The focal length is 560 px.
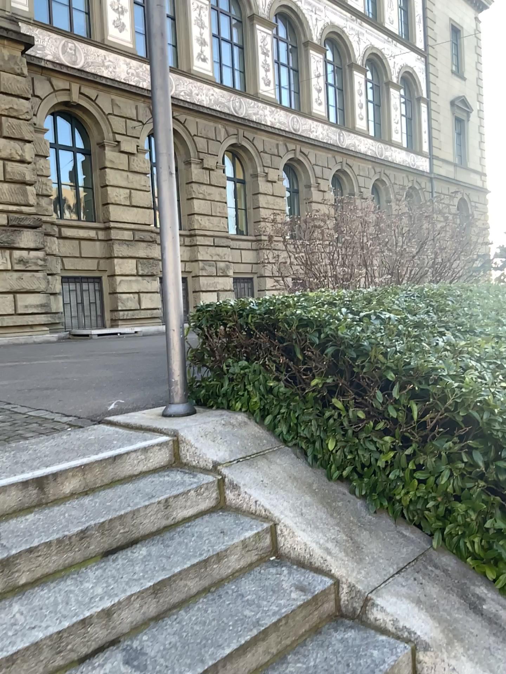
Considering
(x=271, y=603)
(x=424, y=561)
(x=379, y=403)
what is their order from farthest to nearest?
(x=379, y=403), (x=424, y=561), (x=271, y=603)

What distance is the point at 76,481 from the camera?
8.31ft

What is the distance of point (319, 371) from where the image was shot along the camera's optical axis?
3084 millimetres

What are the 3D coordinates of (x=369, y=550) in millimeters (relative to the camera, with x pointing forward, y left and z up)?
(2453, -513, -967)

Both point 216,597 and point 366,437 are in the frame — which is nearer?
point 216,597

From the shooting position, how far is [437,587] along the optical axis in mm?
2344

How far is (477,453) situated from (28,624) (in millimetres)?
1887

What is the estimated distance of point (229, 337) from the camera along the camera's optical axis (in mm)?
3570

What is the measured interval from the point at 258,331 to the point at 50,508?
1.61 m

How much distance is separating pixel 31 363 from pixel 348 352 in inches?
124

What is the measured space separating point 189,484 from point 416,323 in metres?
1.58

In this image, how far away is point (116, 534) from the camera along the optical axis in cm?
230

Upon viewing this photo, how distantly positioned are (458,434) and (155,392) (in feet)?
7.90

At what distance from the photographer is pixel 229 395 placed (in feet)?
11.5

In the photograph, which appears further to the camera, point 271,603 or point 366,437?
point 366,437

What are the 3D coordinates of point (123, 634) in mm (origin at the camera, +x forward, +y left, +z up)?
(1915, 438, -1044)

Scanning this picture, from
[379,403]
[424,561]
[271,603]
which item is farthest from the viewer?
[379,403]

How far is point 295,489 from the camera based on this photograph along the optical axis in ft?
8.99

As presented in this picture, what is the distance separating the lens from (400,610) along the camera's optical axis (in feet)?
7.14

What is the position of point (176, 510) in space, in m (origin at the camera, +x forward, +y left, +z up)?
(2.51, 0.34, -0.81)

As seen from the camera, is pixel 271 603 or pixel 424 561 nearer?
pixel 271 603

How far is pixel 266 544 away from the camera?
2.45 metres

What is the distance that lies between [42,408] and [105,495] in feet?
4.97
